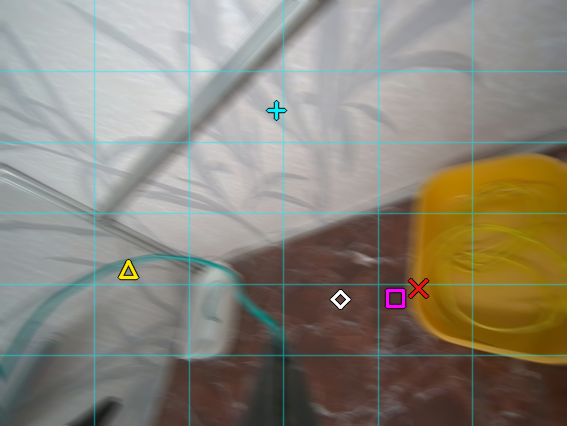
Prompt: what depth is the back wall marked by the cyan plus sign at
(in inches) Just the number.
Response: 17.0

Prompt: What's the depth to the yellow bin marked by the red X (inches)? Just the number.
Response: 13.4

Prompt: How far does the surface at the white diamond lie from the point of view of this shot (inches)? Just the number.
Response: 19.0

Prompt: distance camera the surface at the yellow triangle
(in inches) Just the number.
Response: 31.7

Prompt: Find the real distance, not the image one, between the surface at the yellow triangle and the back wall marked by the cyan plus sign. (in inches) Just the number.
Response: 28.9

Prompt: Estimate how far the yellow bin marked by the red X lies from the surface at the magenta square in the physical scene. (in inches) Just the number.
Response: 3.2

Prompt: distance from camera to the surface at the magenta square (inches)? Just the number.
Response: 16.3

